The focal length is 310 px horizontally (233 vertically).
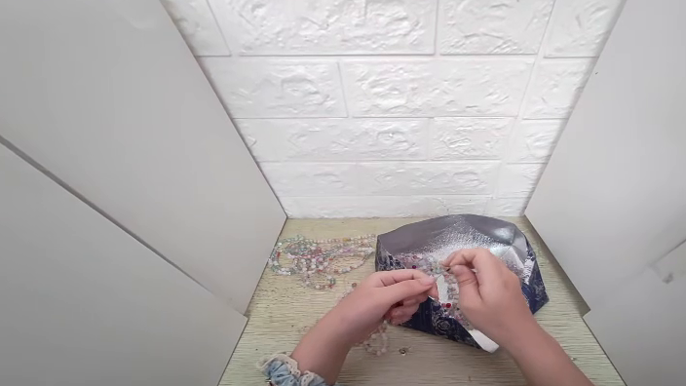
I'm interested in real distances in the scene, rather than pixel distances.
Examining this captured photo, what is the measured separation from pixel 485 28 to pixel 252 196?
1.853 feet

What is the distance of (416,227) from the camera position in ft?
1.334

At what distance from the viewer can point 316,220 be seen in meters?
0.532

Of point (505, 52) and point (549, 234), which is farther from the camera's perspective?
point (549, 234)

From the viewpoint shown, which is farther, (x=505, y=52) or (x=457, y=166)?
(x=457, y=166)

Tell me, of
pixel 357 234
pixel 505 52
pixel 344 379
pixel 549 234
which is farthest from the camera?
pixel 357 234

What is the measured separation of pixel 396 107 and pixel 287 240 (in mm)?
281

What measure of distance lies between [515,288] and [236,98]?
38.8 centimetres

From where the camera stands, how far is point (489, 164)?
414 mm

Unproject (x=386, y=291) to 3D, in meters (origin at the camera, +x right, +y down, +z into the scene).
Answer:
(0.034, 0.107, 0.241)

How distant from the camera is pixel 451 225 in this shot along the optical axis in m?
0.410

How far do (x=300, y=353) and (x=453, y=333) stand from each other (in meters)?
0.157

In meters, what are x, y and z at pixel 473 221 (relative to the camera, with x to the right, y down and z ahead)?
(0.179, 0.049, 0.407)

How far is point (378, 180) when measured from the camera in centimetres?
45.9

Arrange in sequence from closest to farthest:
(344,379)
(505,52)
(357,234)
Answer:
(344,379) → (505,52) → (357,234)

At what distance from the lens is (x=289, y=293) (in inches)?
15.38

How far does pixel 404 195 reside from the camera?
0.473 metres

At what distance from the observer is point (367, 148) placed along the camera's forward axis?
1.388ft

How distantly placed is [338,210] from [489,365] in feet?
1.176

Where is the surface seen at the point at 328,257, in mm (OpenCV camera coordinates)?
(-22, 120, 435)

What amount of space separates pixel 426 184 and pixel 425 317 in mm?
249

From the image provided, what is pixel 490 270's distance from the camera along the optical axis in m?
0.227

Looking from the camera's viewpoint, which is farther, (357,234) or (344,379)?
(357,234)
